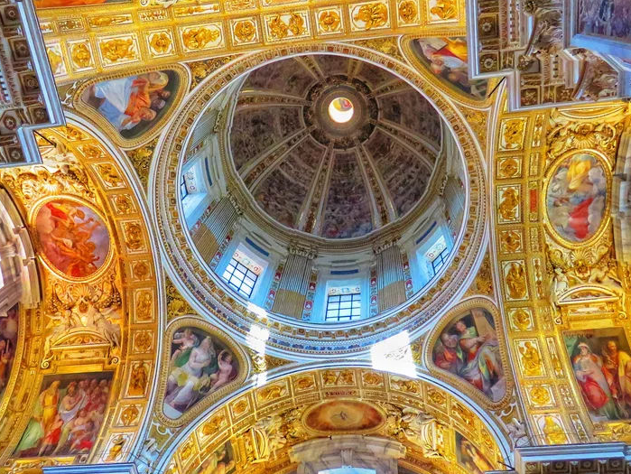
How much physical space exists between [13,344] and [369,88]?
16.4 meters

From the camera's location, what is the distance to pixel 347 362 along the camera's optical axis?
50.8 ft

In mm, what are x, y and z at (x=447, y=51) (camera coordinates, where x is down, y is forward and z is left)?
(-4299, 12849, -3060)

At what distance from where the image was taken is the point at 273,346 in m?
15.9

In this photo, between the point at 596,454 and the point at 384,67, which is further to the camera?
the point at 384,67

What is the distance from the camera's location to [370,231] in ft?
72.6

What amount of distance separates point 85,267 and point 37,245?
4.80 feet

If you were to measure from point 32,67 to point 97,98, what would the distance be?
3.57m

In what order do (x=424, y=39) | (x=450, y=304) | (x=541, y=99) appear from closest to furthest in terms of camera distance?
1. (x=541, y=99)
2. (x=424, y=39)
3. (x=450, y=304)

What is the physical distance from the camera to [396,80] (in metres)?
23.4

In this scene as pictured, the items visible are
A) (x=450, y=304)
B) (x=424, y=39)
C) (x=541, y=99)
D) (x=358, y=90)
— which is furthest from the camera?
(x=358, y=90)

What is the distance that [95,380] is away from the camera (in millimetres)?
15405

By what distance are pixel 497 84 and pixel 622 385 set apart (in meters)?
7.63

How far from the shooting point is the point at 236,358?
51.4 feet

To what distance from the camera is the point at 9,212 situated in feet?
50.4

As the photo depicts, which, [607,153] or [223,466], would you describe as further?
[223,466]

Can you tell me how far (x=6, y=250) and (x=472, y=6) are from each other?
43.1 ft

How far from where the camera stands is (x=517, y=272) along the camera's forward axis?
14599 mm

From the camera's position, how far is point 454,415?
48.3ft

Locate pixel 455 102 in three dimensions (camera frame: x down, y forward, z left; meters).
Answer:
(-3.35, 13.81, -3.48)

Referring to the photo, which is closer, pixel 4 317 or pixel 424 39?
pixel 424 39

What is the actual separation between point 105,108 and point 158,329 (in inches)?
232

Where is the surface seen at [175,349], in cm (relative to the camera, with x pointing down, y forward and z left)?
(302, 1541, 376)
